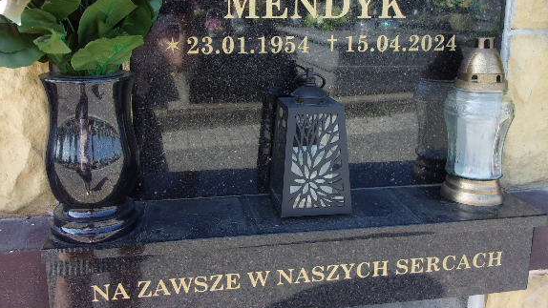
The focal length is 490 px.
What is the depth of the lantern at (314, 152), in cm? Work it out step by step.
Opposite edges: (307, 68), (317, 216)
True size ≈ 18.5 cm
Apparent size = √((317 - 307)² + (216 - 68)²) = 148 px
Distance from the camera = focal length · true size / apparent size = 490 · 18.5 / 148 = 61.2 cm
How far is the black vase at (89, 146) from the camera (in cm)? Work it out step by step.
Opposite edges: (87, 77), (96, 242)
True size ≈ 18.6 cm
Apparent size = √((96 - 87)² + (242 - 77)²) = 165 px
Distance from the camera = focal length · true size / apparent size = 490 · 18.6 / 165 = 55.2 cm
